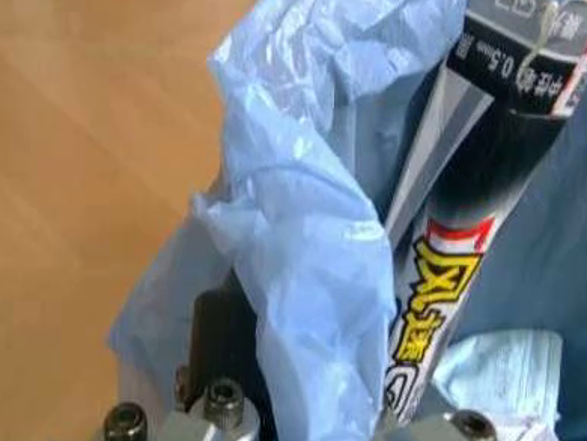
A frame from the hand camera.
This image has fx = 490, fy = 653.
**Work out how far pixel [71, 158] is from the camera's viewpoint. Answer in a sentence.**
Pixel [71, 158] sits about 64.5 centimetres away.

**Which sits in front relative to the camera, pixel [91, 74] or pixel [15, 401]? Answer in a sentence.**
That would be pixel [15, 401].

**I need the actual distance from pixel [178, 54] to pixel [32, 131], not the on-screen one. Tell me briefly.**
Around 28.6 centimetres.

